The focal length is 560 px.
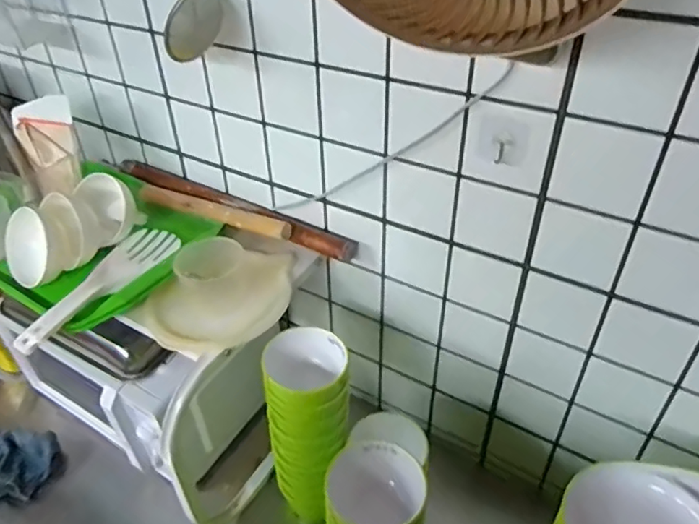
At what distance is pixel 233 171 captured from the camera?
927 millimetres

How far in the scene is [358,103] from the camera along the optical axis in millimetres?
711

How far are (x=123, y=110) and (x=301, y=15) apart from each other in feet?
1.581

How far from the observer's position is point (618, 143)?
646 millimetres

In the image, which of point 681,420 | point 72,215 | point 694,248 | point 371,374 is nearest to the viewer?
point 694,248

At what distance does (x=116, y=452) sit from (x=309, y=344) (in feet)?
1.650

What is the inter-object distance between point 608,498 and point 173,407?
19.86 inches

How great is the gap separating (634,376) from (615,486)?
0.186 m

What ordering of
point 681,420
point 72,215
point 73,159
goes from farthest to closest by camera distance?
point 73,159 > point 72,215 > point 681,420

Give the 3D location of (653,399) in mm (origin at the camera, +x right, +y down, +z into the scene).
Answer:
(390, 176, 731)

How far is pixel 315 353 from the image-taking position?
2.454ft

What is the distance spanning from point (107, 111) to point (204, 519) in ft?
2.439

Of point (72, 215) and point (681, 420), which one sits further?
point (72, 215)

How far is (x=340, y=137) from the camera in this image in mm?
758

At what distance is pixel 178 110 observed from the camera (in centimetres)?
92.5

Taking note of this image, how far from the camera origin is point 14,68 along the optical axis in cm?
110.3

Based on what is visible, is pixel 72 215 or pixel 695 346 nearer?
pixel 695 346

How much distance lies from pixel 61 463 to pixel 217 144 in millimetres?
647

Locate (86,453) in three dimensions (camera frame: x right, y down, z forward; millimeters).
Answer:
(-491, 357, 1031)

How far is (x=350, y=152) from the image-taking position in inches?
29.83

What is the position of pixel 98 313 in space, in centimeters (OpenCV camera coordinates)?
(-33.3, 6.8, 73.5)

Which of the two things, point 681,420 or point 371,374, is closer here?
point 681,420

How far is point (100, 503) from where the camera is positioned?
928mm
